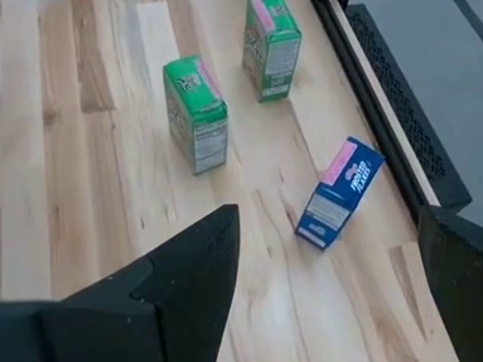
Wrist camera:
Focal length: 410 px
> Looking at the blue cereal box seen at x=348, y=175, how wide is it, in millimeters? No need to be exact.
39
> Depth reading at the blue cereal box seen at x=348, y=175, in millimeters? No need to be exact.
381
